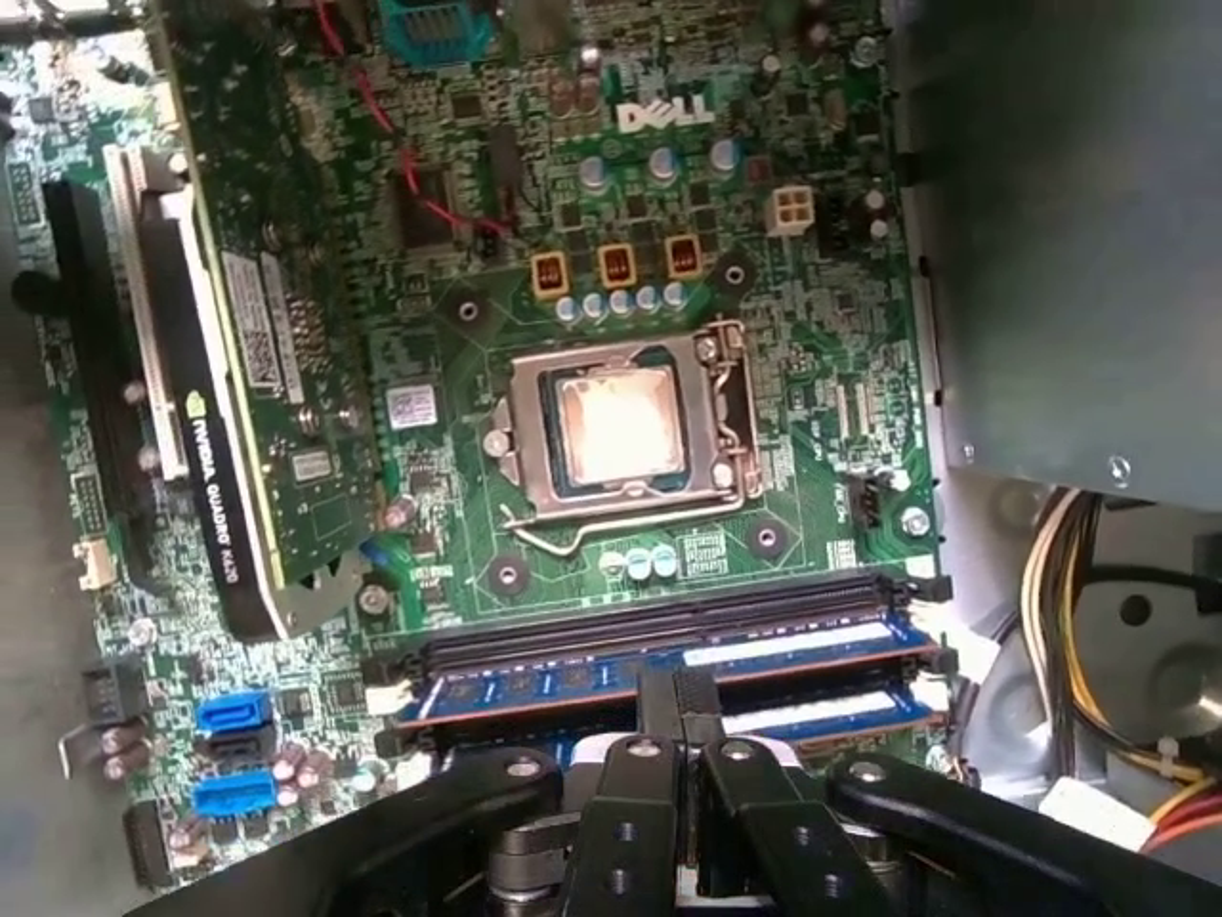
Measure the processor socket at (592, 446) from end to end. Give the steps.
Real size ≈ 7.3 cm
Edges: (498, 463), (752, 418)
Size in the image = √((752 − 498)² + (463 − 418)²) = 258 px
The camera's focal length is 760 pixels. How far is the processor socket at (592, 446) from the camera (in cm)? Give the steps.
Distance from the camera = focal length × real size ÷ size in the image = 760 × 7.3 ÷ 258 = 21.5 cm
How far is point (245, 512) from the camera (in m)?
0.14
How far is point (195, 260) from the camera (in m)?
0.14
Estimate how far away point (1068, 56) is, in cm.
14.9
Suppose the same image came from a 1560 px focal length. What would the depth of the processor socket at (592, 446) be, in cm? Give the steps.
Distance from the camera = focal length × real size ÷ size in the image = 1560 × 7.3 ÷ 258 = 44.1 cm
